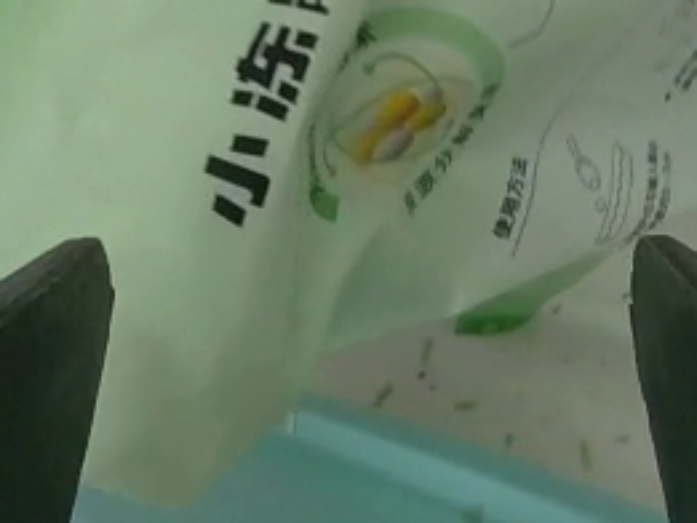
Prompt: How far away from the viewer does the surface at (118,249) sit? Roughly is fine.
Response: The depth is 7 inches.

Prompt: How far away from the viewer does the surface at (1,190) sit? Roughly is fine.
Response: The depth is 7 inches.

Prompt: How far away from the viewer does the surface at (417,249) sit? Roughly is fine.
Response: The depth is 8 inches.

Prompt: How far away from the viewer does the surface at (220,166) sit? Roughly is fine.
Response: The depth is 7 inches.

Prompt: How far away from the viewer does the surface at (292,313) sit? Roughly is fine.
Response: The depth is 7 inches.

